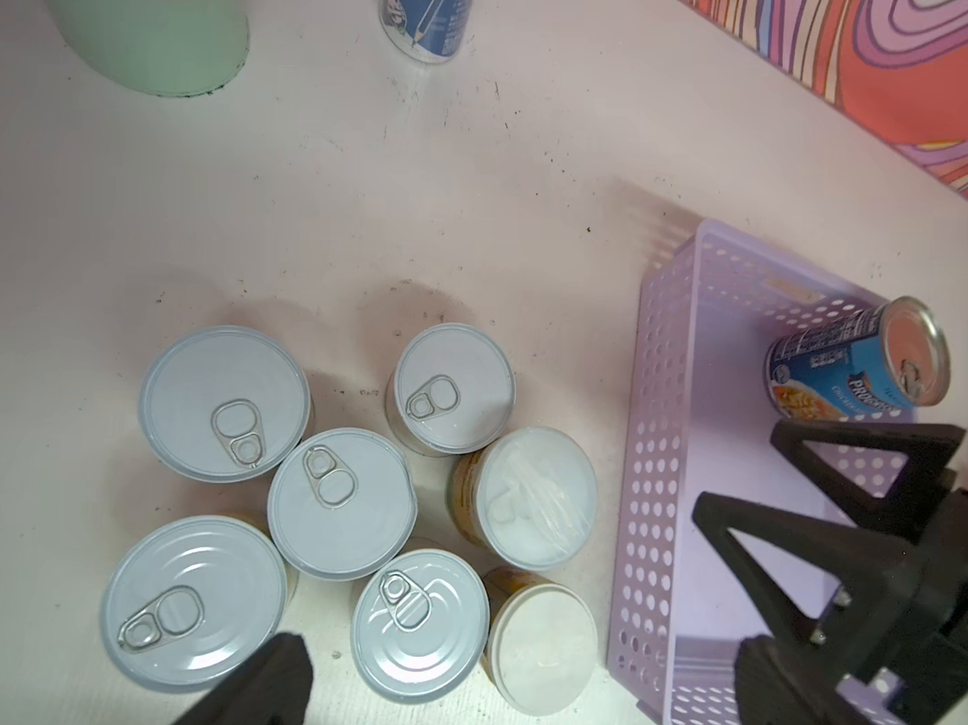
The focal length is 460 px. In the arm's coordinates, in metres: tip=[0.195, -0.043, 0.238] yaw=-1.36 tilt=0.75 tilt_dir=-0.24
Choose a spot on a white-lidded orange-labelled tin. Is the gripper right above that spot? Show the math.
White-lidded orange-labelled tin: at (543, 646)
Where the gripper would land: (403, 559)
Error right in the image: about 0.077 m
Error up in the image: about -0.046 m
Image right, in the arm's axes = (cos(yaw), sin(yaw)) = (cos(-1.36), sin(-1.36)) = (0.209, -0.978)
Image up, in the arm's axes = (-sin(yaw), cos(yaw)) = (0.978, 0.209)
Move = error right * image right + error up * image up = 0.077 * (0.209, -0.978) + (-0.046) * (0.978, 0.209) = (-0.029, -0.085) m
New position = tip + move = (0.195, -0.043) + (-0.029, -0.085) = (0.166, -0.128) m
Length of the move = sqrt((-0.029)^2 + (-0.085)^2) = 0.090 m
Lined up (within 0.02 m)? 0.090 >= 0.02, so no
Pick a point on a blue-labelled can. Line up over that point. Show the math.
Blue-labelled can: at (866, 365)
Where the gripper would land: (403, 559)
Error right in the image: about 0.353 m
Error up in the image: about 0.126 m
Image right, in the arm's axes = (cos(yaw), sin(yaw)) = (cos(-1.36), sin(-1.36)) = (0.209, -0.978)
Image up, in the arm's axes = (-sin(yaw), cos(yaw)) = (0.978, 0.209)
Move = error right * image right + error up * image up = 0.353 * (0.209, -0.978) + 0.126 * (0.978, 0.209) = (0.197, -0.319) m
New position = tip + move = (0.195, -0.043) + (0.197, -0.319) = (0.392, -0.362) m
Length of the move = sqrt(0.197^2 + (-0.319)^2) = 0.375 m
Already lined up (within 0.02 m)? 0.375 >= 0.02, so no
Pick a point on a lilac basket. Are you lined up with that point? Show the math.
Lilac basket: at (734, 294)
Where the gripper would land: (403, 559)
Error right in the image: about 0.292 m
Error up in the image: about 0.200 m
Image right, in the arm's axes = (cos(yaw), sin(yaw)) = (cos(-1.36), sin(-1.36)) = (0.209, -0.978)
Image up, in the arm's axes = (-sin(yaw), cos(yaw)) = (0.978, 0.209)
Move = error right * image right + error up * image up = 0.292 * (0.209, -0.978) + 0.200 * (0.978, 0.209) = (0.257, -0.244) m
New position = tip + move = (0.195, -0.043) + (0.257, -0.244) = (0.452, -0.287) m
Length of the move = sqrt(0.257^2 + (-0.244)^2) = 0.354 m
Lined up (within 0.02 m)? 0.354 >= 0.02, so no
